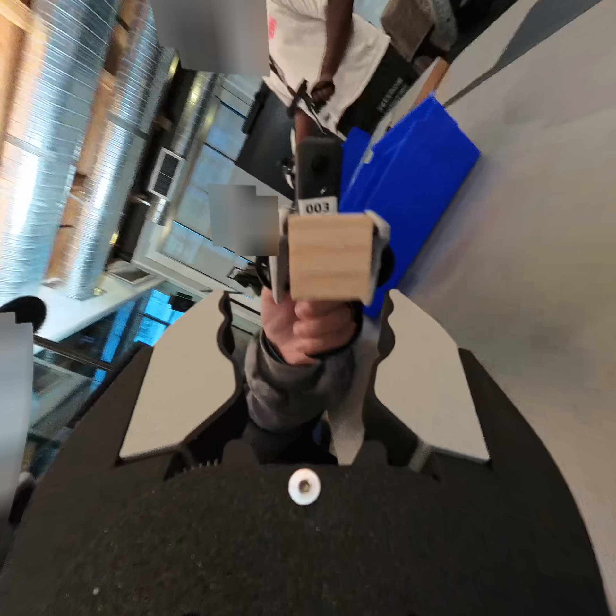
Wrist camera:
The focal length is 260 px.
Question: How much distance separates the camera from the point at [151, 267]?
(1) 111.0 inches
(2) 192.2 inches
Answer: 2

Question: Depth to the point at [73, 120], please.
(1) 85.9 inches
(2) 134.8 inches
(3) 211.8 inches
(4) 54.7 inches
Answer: 1

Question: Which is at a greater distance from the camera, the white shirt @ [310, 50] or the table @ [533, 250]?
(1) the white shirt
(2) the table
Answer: 1

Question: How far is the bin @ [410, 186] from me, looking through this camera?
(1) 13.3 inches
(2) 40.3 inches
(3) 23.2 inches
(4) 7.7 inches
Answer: 1

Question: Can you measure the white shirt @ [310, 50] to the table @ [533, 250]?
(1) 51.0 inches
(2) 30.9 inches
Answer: 1

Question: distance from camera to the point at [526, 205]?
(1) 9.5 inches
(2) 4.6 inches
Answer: 1

